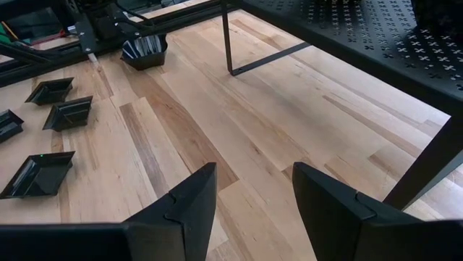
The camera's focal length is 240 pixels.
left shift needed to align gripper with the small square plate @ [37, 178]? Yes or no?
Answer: yes
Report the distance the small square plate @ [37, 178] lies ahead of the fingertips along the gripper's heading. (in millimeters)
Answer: around 151 mm
